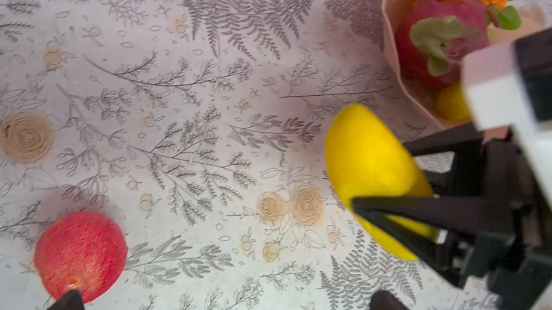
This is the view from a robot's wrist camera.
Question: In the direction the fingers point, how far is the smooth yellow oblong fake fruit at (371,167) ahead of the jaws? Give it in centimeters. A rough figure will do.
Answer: Along the tool axis, the smooth yellow oblong fake fruit at (371,167) sits beyond the tool tip by 11 centimeters.

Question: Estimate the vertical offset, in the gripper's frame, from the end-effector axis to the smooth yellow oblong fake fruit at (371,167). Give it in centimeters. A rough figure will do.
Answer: The up/down offset of the smooth yellow oblong fake fruit at (371,167) from the tool axis, in the gripper's own frame, is 3 centimeters down.

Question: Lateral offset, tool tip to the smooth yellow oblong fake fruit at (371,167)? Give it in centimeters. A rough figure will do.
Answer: The TCP must translate sideways to align with the smooth yellow oblong fake fruit at (371,167), by 10 centimeters to the right.

